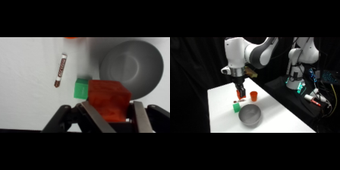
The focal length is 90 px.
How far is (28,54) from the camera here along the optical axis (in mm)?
321

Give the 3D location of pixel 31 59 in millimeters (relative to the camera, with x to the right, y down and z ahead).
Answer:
(-192, -95, 327)

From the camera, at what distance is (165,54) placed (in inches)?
11.56

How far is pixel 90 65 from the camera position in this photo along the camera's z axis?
32.2 centimetres

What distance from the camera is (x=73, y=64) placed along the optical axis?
32.4 centimetres

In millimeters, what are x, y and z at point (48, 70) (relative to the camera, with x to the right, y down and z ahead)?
(-136, -59, 336)

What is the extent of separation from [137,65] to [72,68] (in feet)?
0.731

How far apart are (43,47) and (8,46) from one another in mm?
126

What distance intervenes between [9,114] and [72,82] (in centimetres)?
33.7

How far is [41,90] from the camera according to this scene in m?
0.365

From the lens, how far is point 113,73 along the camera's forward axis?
32.3 cm

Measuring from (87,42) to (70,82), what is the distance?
0.151 metres

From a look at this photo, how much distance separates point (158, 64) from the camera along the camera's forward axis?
0.259 meters

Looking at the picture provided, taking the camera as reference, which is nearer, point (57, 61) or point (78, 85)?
point (78, 85)

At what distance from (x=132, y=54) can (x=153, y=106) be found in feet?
0.775

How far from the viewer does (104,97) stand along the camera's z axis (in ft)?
0.363

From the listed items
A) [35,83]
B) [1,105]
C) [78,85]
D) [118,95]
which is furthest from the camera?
[1,105]

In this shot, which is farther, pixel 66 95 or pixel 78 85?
pixel 66 95

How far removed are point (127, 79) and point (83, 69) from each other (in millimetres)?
164

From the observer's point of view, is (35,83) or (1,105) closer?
(35,83)

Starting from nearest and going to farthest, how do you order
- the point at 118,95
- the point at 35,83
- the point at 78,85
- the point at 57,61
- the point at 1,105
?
the point at 118,95 < the point at 78,85 < the point at 57,61 < the point at 35,83 < the point at 1,105

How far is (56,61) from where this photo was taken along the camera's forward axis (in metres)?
0.324

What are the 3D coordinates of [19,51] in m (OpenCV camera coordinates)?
(-0.230, -0.120, 0.321)
